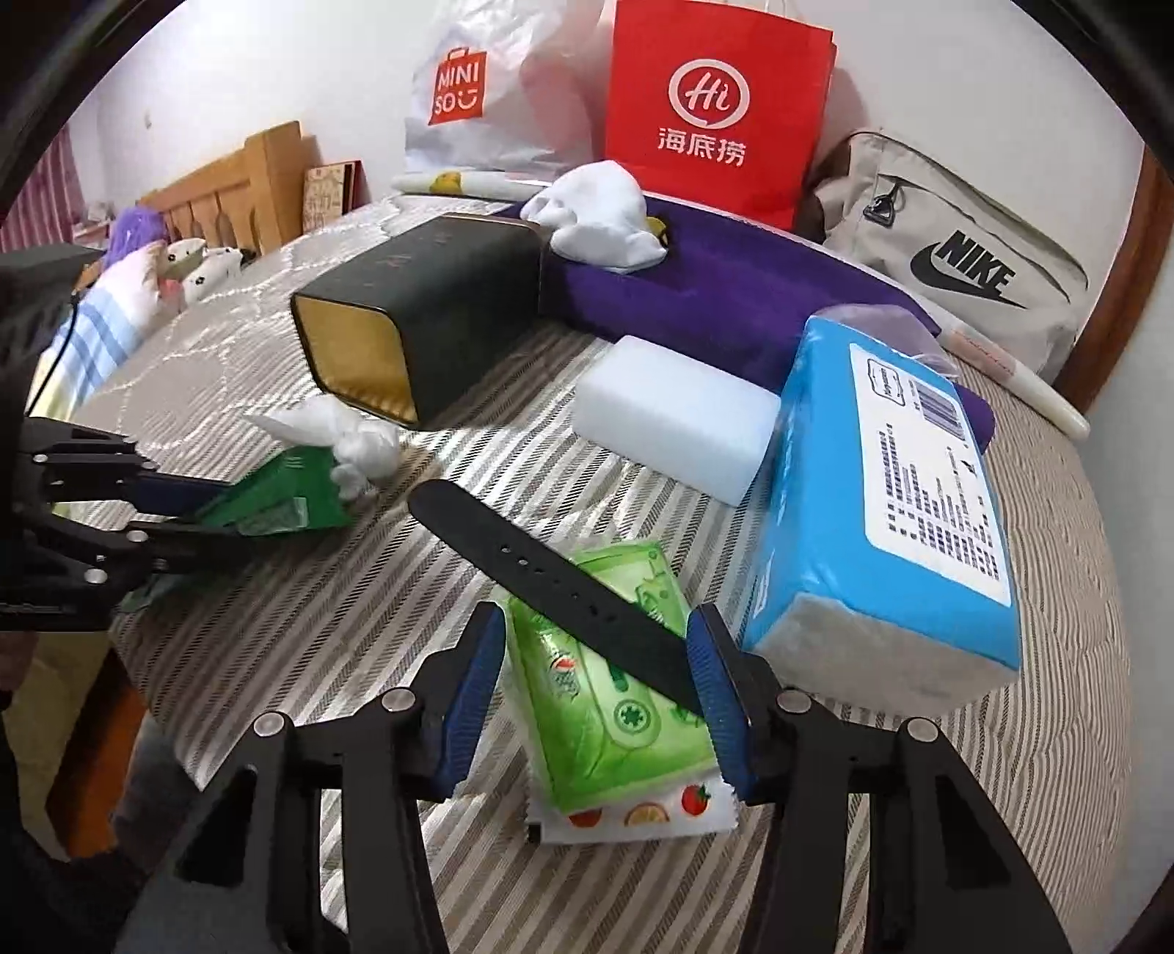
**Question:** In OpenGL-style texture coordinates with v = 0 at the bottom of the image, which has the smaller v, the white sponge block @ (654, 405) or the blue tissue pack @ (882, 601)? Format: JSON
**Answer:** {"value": "the blue tissue pack"}

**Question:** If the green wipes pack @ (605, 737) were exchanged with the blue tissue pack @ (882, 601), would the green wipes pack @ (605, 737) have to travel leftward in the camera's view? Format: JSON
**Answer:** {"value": "no"}

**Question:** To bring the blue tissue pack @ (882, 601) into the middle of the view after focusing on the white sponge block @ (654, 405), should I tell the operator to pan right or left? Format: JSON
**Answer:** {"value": "right"}

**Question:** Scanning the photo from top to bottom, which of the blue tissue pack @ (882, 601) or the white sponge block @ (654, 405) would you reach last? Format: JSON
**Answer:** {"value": "the blue tissue pack"}

